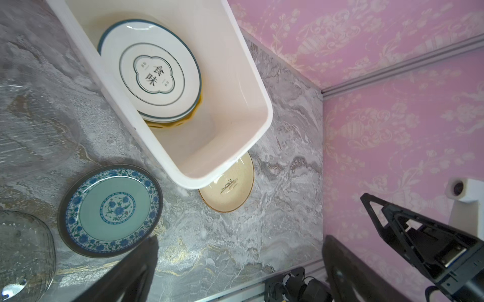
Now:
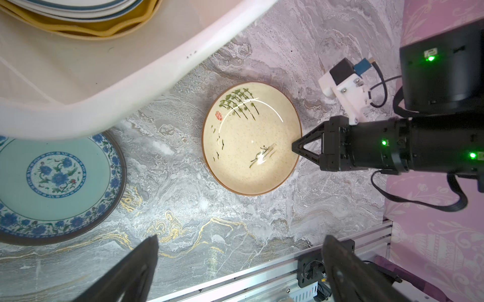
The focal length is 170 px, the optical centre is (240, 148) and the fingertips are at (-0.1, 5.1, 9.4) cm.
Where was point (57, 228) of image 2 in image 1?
[111, 246]
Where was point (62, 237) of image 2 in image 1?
[114, 253]
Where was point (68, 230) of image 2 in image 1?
[118, 248]
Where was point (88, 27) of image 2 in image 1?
[163, 124]
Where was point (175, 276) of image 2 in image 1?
[178, 293]
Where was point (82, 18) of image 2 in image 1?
[162, 121]
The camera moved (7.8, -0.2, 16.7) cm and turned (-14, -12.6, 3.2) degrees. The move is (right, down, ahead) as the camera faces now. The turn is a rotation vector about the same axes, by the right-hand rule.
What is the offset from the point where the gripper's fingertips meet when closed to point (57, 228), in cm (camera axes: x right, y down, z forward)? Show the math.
Match in image 1: (111, 246)
Lens distortion: small
With the camera's turn undone = (111, 246) rotated by (14, 12.6, -3.2) degrees = (174, 193)
Parallax in x = 174 − 57 = 117 px
Pixels from centre = 174 − 240 = -66 px
Depth = (focal length × move right − pixels from centre × move ahead) ÷ parallax = (170 × 7.8 − (-66) × 16.7) ÷ 117 = (1326 − (-1102.2)) ÷ 117 = 2428.2 ÷ 117 = 20.8 cm
Right of the camera ≈ -22.3 cm
Down from the camera ≈ 9.2 cm
Offset = (right, down, depth) − fingertips = (-22.3, 9.2, 20.8) − (-0.1, 5.1, 9.4) = (-22.2, 4.1, 11.4) cm
If I closed now, would that point be between the fingertips? no
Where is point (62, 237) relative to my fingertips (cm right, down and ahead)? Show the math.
Match in image 1: (114, 253)
Lens distortion: small
With the camera's turn undone = (114, 253) rotated by (14, 12.6, -3.2) degrees = (177, 199)
Parallax in x = 177 − 62 = 115 px
Pixels from centre = 177 − 240 = -63 px
Depth = (focal length × move right − pixels from centre × move ahead) ÷ parallax = (170 × 7.8 − (-63) × 16.7) ÷ 115 = (1326 − (-1052.1)) ÷ 115 = 2378.1 ÷ 115 = 20.7 cm
Right of the camera ≈ -21.7 cm
Down from the camera ≈ 10.3 cm
Offset = (right, down, depth) − fingertips = (-21.7, 10.3, 20.7) − (-0.1, 5.1, 9.4) = (-21.6, 5.2, 11.3) cm
If I closed now, would that point be between the fingertips? no
